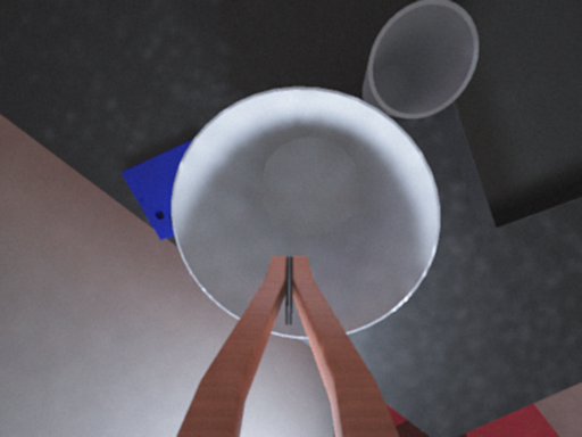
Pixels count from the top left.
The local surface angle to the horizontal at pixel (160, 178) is 0°.
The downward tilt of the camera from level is 69°.
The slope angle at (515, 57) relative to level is 0°.
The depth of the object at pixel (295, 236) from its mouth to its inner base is 6.1 in.
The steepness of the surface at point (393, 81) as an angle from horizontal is 0°.
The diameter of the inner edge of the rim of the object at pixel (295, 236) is 7.4 in.
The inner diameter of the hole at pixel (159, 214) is 0.6 in.
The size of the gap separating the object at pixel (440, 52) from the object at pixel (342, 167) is 0.7 in.
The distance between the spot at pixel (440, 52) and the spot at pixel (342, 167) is 5.5 in.
